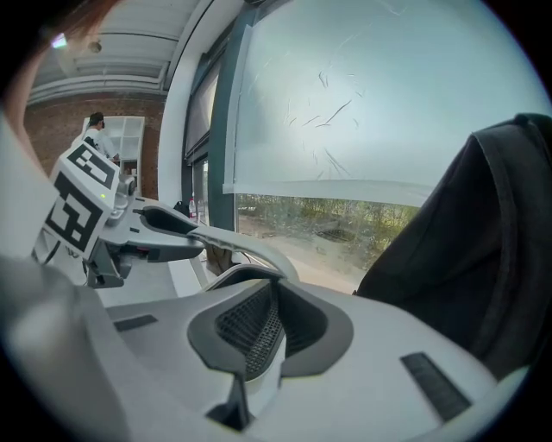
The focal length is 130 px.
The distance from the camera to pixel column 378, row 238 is 27 cm.
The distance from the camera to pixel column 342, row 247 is 34 cm.
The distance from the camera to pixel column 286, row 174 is 41 cm.
